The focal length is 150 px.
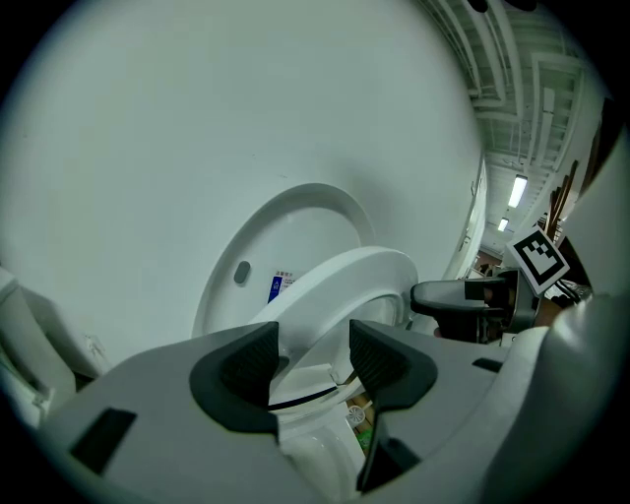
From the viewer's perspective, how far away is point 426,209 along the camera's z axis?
23.97 inches

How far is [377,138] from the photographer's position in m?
0.34

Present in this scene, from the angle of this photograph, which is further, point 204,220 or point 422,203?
point 422,203

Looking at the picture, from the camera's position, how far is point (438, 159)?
54.9cm

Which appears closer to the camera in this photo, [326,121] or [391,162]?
[326,121]

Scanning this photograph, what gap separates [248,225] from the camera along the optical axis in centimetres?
22.1

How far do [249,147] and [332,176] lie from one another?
18.2 centimetres

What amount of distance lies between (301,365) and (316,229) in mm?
386

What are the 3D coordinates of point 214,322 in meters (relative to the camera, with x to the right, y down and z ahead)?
(-0.180, 0.134, 0.226)

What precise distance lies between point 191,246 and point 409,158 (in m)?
0.68

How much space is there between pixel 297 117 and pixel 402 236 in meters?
0.53

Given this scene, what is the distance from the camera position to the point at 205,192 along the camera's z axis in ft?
0.68

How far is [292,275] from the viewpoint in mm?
293

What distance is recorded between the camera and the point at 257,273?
257 millimetres

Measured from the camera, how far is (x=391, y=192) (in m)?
0.44

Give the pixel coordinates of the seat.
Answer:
(359, 280)

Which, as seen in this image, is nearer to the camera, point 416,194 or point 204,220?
point 204,220

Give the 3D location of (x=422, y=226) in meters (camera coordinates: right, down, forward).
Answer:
(0.529, -0.108, 0.625)
